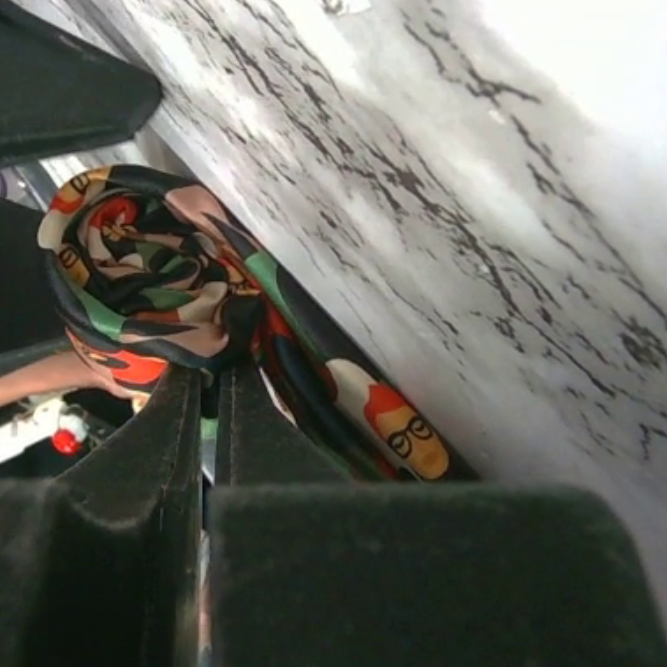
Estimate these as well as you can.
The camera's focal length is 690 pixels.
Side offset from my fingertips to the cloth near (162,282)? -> Should be 1.0 centimeters to the left.
